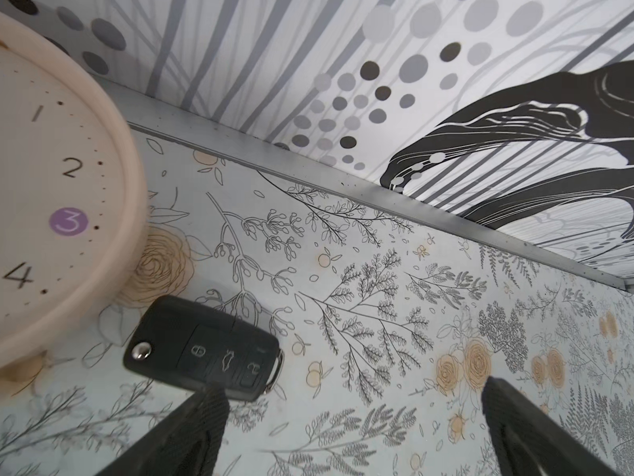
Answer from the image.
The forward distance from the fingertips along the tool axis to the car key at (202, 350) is thirty millimetres.
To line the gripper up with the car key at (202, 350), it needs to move seventy-one millimetres left.
